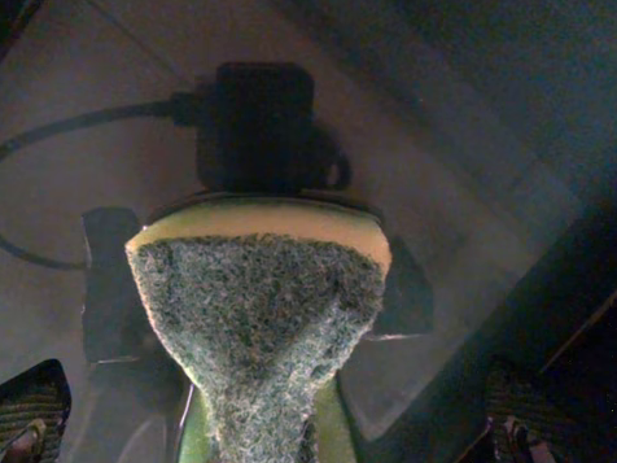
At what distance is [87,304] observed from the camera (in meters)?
0.103

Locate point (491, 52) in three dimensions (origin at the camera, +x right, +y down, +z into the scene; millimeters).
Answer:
(43, -42, 101)

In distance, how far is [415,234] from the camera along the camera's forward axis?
0.360 ft

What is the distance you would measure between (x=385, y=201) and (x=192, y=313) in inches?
2.16

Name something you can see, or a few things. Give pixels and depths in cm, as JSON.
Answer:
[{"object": "sponge", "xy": [257, 320], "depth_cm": 7.8}]

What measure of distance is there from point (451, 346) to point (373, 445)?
38 mm

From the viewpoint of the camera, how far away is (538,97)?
0.344 ft

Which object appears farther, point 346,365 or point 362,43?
point 346,365

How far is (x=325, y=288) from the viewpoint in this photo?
0.078 meters

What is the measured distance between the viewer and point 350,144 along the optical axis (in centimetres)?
10.2

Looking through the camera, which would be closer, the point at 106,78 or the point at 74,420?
the point at 106,78

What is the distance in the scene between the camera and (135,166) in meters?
0.096

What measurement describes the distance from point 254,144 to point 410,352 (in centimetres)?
7.0

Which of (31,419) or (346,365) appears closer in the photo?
(31,419)

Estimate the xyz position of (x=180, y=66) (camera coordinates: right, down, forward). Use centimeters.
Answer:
(-2.9, -3.7, 9.2)

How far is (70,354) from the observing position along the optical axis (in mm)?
106

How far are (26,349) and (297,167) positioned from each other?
8.5 centimetres

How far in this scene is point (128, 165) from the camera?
9.6 cm
